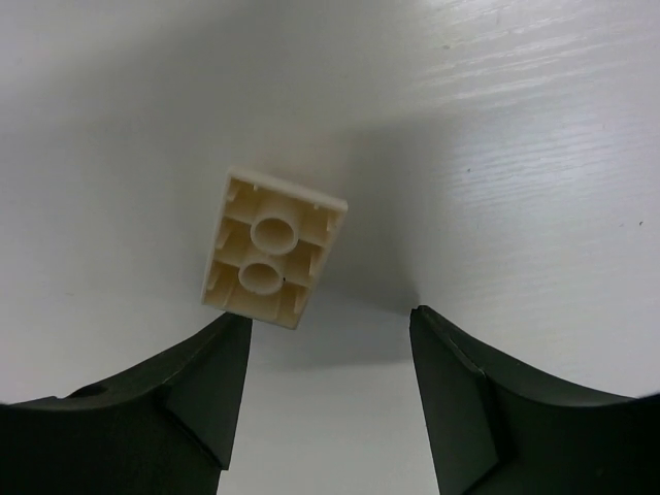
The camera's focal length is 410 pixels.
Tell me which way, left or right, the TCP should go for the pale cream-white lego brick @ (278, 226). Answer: Left
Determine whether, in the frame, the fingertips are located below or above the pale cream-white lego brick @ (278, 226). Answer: Below
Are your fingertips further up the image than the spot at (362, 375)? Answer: Yes
